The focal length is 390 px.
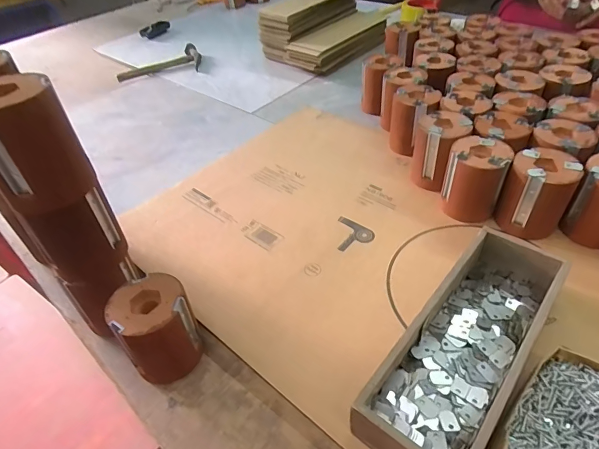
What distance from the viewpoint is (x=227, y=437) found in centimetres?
39.6

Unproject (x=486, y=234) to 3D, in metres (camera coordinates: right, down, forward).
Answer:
(0.228, 0.012, 0.480)

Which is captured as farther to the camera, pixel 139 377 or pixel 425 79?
pixel 425 79

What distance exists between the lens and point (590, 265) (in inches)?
20.07

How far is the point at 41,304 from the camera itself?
32.68 inches

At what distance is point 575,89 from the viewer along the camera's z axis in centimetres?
66.0

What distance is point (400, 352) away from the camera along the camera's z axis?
1.244ft

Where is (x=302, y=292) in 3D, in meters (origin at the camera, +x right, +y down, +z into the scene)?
(0.003, 0.087, 0.510)

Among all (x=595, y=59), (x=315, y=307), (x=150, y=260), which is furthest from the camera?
(x=595, y=59)

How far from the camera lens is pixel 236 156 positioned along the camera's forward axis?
727 millimetres

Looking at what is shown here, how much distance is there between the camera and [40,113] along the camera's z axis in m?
0.312

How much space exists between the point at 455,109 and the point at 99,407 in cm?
75.5

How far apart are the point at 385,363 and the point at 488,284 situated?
0.192 metres

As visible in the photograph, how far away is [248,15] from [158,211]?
113.3cm

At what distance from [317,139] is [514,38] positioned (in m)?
0.473

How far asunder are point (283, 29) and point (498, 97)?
1.867 ft

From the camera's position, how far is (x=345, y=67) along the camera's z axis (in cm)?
100.6

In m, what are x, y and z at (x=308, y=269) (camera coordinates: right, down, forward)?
(0.013, 0.061, 0.535)

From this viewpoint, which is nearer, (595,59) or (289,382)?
(289,382)

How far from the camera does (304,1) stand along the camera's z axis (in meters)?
1.009

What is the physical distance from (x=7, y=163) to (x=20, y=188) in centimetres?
2.4

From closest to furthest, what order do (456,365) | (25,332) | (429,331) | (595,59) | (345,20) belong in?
1. (456,365)
2. (429,331)
3. (595,59)
4. (25,332)
5. (345,20)
